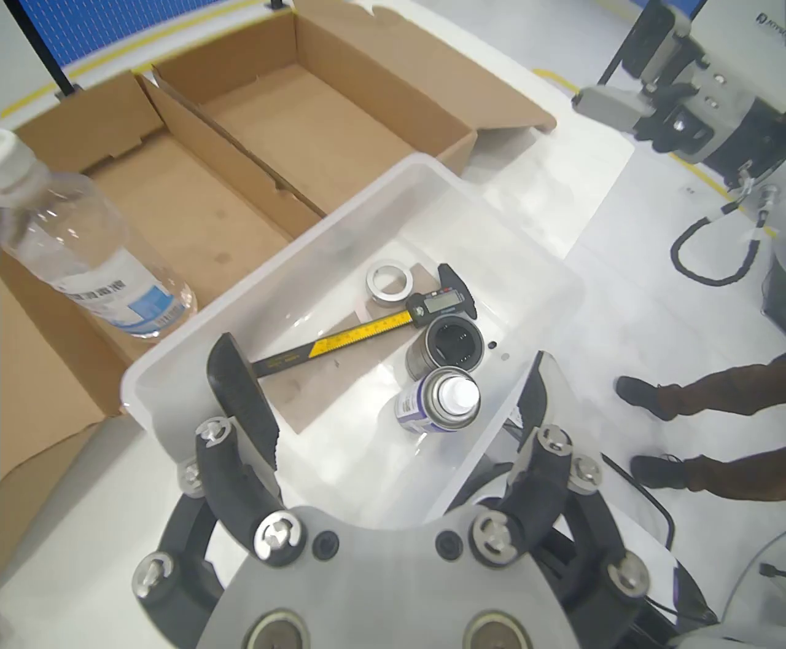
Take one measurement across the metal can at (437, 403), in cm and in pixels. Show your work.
True size ~ 3.8 cm
Opposite edges: (421, 378), (454, 429)
Size in the image = sqrt((454 - 421)**2 + (429 - 378)**2) = 61 px
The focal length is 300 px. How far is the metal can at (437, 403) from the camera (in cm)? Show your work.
Distance = focal length * true size / size in the image = 300 * 3.8 / 61 = 18.7 cm
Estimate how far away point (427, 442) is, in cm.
27.7
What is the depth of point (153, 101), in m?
0.320
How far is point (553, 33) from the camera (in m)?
2.116
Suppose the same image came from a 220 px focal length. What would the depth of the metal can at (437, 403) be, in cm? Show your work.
Distance = focal length * true size / size in the image = 220 * 3.8 / 61 = 13.7 cm
